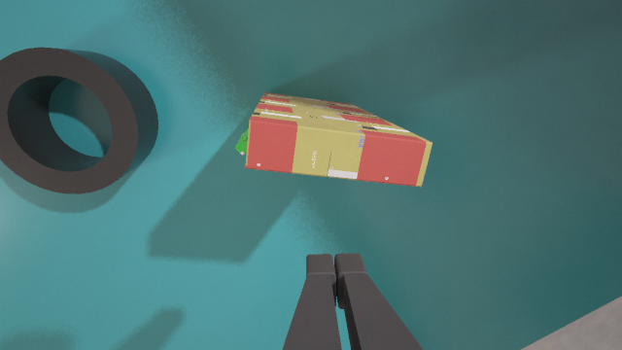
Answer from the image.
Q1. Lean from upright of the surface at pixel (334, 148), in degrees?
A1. 90

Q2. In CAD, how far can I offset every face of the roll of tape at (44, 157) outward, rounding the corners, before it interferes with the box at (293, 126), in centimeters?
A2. 9.8

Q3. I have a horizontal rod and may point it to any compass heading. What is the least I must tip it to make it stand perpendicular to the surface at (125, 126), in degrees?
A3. 90

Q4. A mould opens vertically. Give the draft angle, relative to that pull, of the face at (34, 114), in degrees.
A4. 0

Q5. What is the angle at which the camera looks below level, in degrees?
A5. 71

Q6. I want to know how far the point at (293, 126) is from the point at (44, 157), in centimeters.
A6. 25.3

